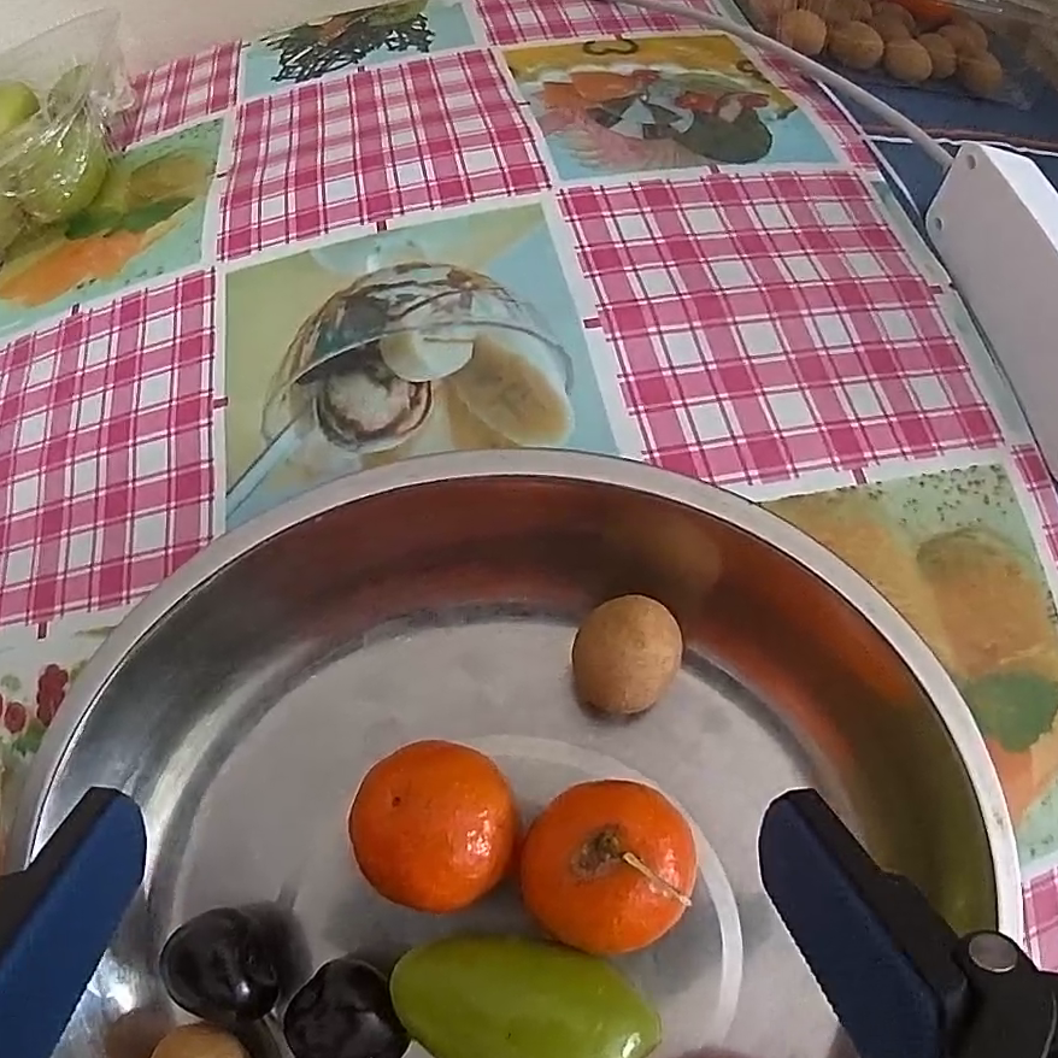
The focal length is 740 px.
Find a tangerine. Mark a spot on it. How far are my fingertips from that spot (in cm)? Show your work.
Where the fingertips would meet: at (454, 788), depth ≈ 12.9 cm
Tangerine: at (434, 820), depth ≈ 14.2 cm
Ahead = object depth - fingertip depth = 14.2 - 12.9 = 1.3 cm
Right of the fingertips ≈ -0.4 cm
Down from the fingertips ≈ 1.0 cm
Straight-line distance = sqrt(ahead^2 + right^2 + down^2) = sqrt(1.3^2 + (-0.4)^2 + 1.0^2) = 1.7 cm
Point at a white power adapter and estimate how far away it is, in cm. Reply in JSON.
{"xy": [1023, 303], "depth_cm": 17.0}
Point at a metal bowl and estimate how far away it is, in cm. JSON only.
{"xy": [421, 597], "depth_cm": 18.3}
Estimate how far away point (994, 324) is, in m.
0.187
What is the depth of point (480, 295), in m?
0.220
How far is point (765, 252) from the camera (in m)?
0.213
